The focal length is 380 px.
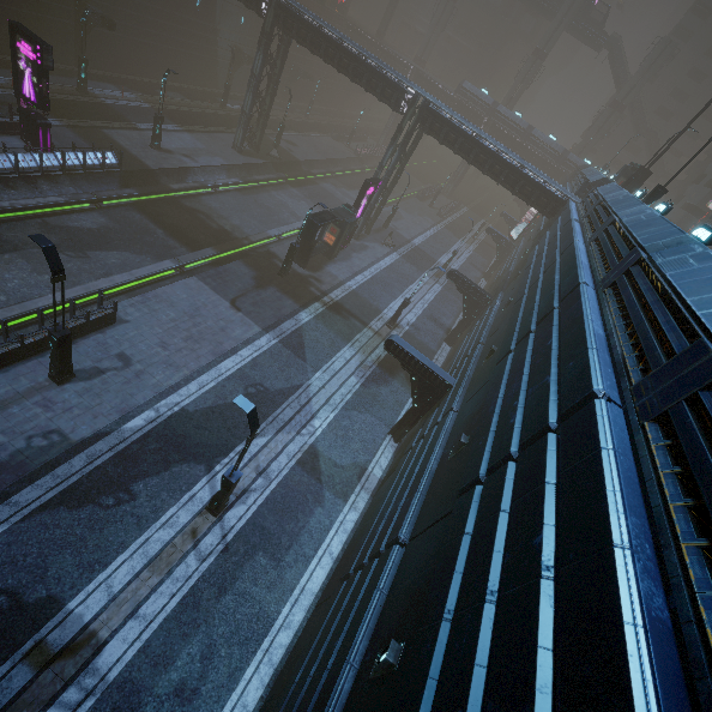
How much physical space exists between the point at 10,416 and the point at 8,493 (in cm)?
275

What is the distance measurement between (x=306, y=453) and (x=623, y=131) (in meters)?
83.2

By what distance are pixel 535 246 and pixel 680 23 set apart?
6901cm

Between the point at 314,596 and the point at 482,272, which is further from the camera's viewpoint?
the point at 482,272

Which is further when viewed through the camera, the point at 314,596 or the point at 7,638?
the point at 314,596

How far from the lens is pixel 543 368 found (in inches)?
337

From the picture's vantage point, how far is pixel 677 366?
5.31 metres

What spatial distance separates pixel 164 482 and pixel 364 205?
24.9 meters

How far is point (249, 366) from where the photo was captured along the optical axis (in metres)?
19.0

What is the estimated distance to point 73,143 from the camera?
2292cm

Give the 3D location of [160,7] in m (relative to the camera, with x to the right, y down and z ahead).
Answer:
(-17.85, -31.70, 35.48)

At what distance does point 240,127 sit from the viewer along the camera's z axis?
115ft

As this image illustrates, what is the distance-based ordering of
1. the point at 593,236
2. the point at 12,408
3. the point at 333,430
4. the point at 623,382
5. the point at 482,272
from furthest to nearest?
the point at 482,272, the point at 333,430, the point at 593,236, the point at 12,408, the point at 623,382

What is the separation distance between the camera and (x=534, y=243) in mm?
27338

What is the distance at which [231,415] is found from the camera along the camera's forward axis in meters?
16.7

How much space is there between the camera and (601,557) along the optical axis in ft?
12.0

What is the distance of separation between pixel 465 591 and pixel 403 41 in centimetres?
10016

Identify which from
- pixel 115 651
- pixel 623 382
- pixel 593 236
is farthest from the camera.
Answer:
pixel 593 236

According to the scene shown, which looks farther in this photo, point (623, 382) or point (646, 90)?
point (646, 90)

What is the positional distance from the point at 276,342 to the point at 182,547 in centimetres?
1116

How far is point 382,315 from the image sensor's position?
28186mm

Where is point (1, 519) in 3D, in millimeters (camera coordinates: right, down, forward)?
(-10053, 4658, 10941)

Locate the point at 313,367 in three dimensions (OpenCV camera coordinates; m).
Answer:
(-2.33, 0.65, 21.06)
